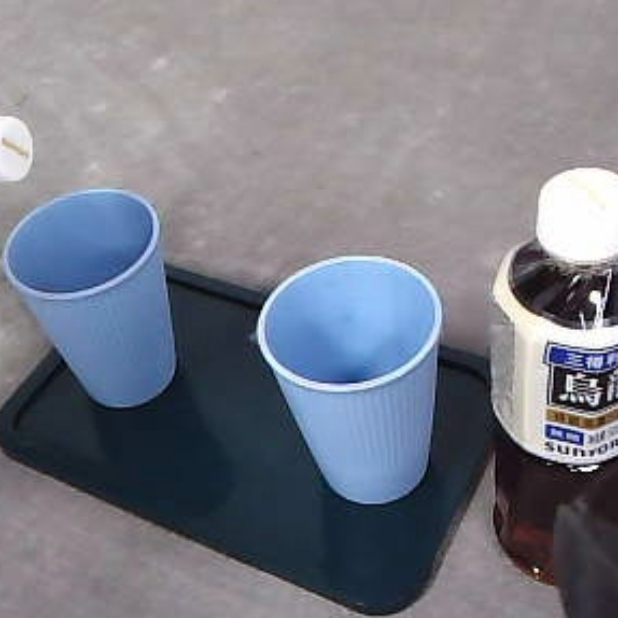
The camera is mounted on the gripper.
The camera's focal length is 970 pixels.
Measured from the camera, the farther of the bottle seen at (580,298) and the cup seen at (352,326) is the cup.
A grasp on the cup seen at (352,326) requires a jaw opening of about 7.0 cm.
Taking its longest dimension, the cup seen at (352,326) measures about 12.1 cm.
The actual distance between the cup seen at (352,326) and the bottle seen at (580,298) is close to 16.3 cm.
